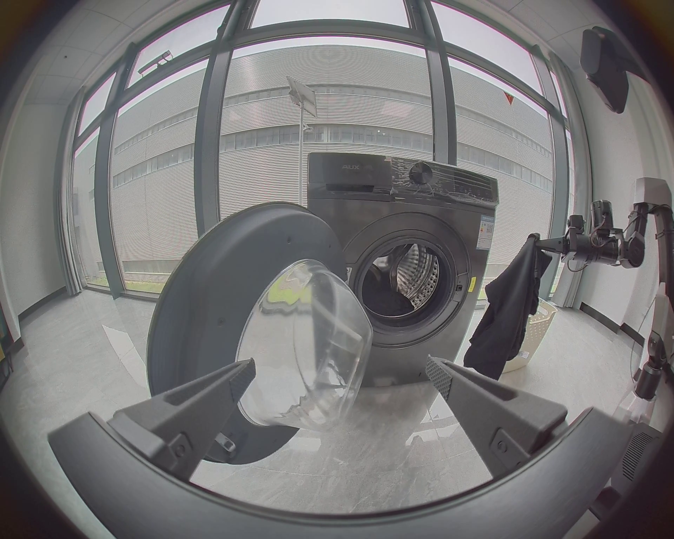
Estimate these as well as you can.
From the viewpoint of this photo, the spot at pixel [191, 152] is 87.1 centimeters away.
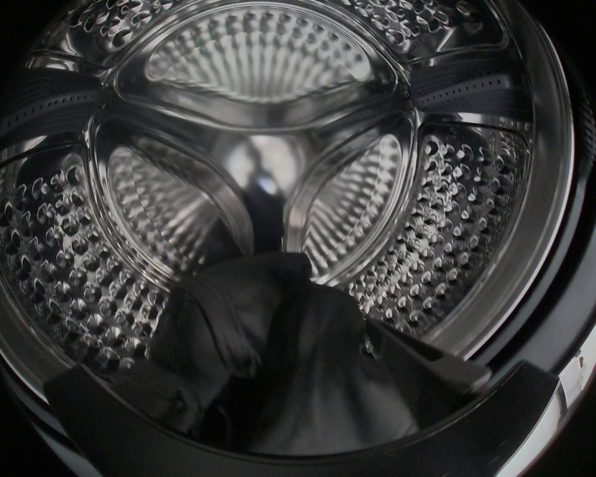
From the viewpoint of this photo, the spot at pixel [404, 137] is 19.4 centimeters away.
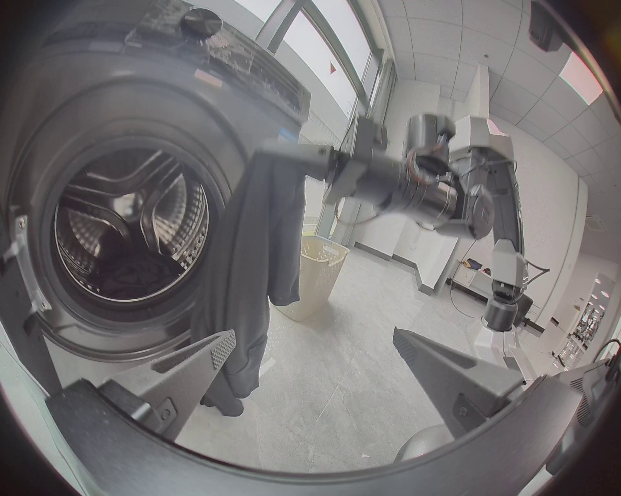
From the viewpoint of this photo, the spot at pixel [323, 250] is 102.7 centimeters away.
